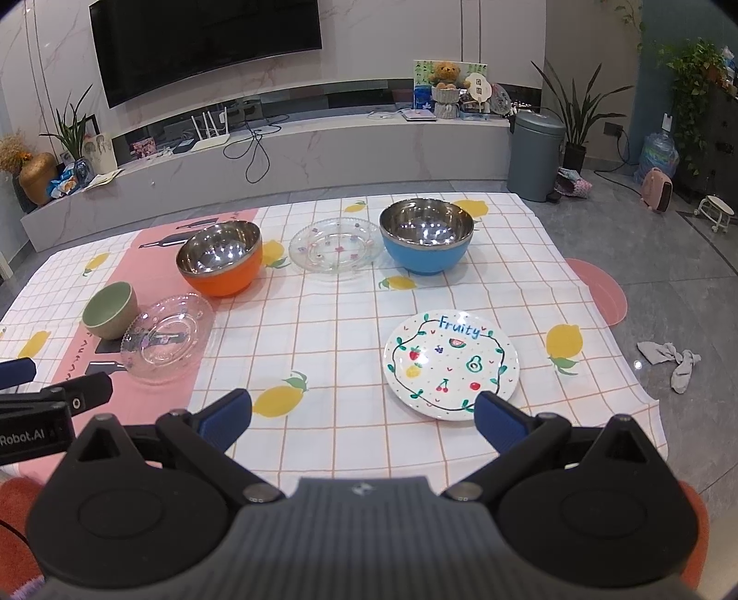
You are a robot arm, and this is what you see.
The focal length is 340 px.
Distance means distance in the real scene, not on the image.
| pixel x=138, y=380–pixel x=208, y=295 distance | 15.6 cm |
| pixel x=208, y=295 depth | 45.1 cm |
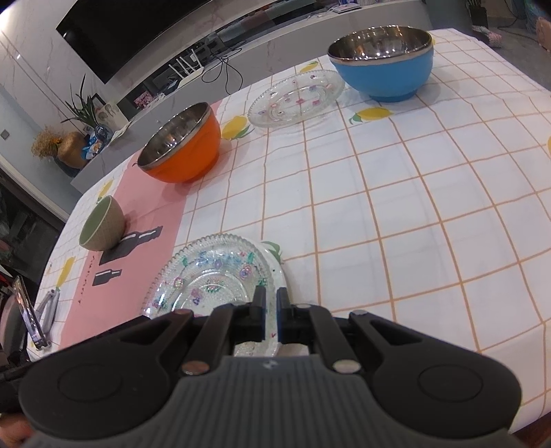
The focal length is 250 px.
| pixel x=175, y=123–pixel x=120, y=276 distance | 24.4 cm |
| pixel x=120, y=276 depth | 32.4 cm |
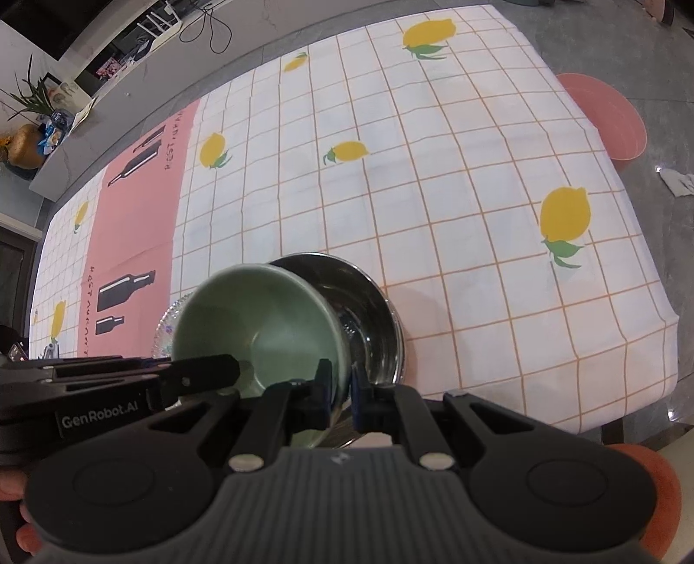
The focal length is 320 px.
| pixel x=599, y=411–pixel x=503, y=197 distance | 21.1 cm |
| pixel x=503, y=197 depth | 26.6 cm |
